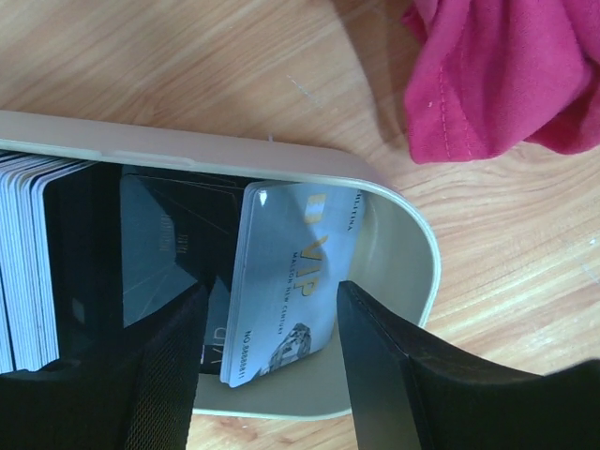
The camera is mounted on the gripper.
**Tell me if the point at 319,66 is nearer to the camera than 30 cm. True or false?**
true

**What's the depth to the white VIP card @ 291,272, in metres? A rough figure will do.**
approx. 0.15 m

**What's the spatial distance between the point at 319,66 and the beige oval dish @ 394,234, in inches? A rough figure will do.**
approx. 3 in

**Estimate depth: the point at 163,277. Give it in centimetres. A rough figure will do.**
approx. 14 cm

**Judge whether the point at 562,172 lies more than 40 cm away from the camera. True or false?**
false

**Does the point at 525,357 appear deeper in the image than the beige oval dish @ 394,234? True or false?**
true

